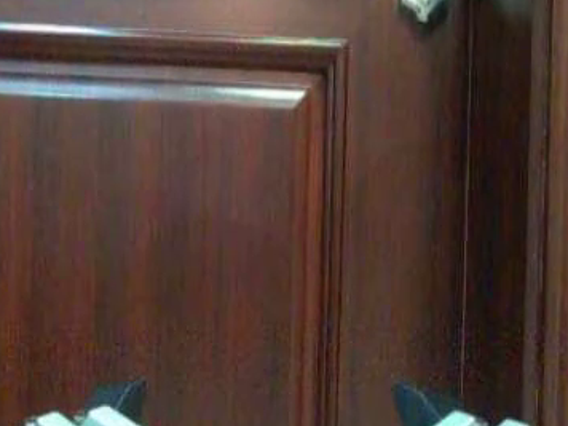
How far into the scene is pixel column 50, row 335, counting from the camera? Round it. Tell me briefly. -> Looks like 46 centimeters.
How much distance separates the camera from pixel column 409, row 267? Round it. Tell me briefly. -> That's 50 centimeters.
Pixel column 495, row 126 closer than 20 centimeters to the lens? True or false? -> false
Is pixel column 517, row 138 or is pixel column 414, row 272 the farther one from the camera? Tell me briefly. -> I'd go with pixel column 414, row 272.
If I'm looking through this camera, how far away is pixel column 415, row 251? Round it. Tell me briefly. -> 50 centimeters, roughly.
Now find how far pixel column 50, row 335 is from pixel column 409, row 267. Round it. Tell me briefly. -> ~34 centimeters
